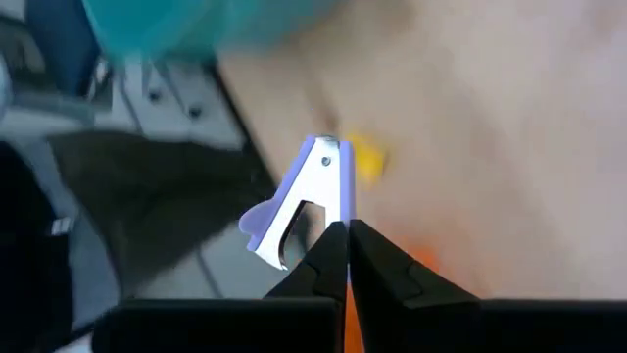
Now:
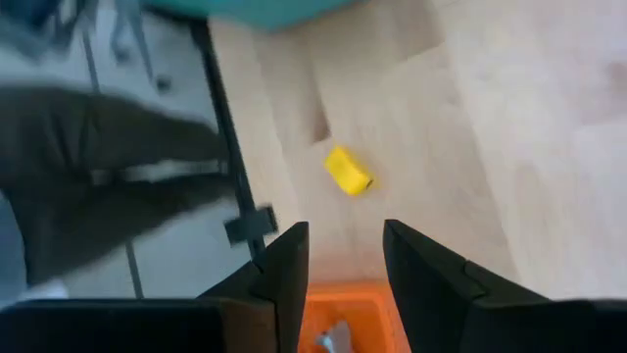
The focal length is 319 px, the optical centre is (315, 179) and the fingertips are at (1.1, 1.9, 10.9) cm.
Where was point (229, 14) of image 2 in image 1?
[230, 44]
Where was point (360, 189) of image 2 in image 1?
[377, 172]
